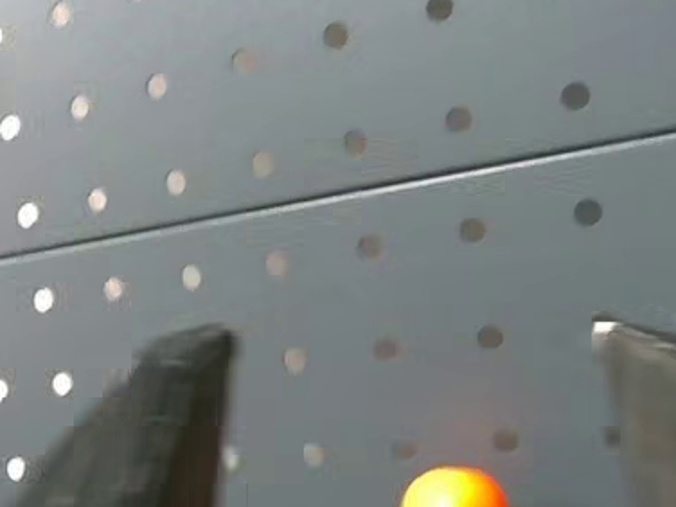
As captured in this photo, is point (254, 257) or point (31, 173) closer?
point (254, 257)

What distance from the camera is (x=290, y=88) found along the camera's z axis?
0.181 metres

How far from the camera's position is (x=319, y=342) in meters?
0.180

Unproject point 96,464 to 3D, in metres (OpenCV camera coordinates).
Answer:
(-0.023, 0.020, 0.068)

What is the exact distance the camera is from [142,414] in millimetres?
74

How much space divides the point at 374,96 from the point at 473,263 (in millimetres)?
47

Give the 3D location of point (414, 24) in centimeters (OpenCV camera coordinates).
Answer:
(1.8, -5.3, 16.8)

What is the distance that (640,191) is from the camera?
5.95 inches

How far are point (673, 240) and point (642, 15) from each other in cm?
4.8

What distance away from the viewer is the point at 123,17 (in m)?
0.199

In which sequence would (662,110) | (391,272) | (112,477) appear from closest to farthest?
(112,477) < (662,110) < (391,272)

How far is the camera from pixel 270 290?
0.610 ft

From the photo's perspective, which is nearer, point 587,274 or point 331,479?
point 587,274

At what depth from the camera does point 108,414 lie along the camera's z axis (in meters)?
0.076

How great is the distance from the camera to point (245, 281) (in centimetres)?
18.9

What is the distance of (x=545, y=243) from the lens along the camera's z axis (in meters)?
0.158

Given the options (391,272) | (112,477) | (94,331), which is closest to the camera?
(112,477)

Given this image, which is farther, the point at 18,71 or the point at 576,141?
the point at 18,71

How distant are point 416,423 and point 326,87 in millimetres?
86

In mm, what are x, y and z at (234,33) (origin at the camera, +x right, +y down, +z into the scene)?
(-27, -57, 186)

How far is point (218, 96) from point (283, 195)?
0.032m

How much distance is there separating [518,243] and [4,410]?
0.543ft

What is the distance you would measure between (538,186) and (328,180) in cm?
5.1
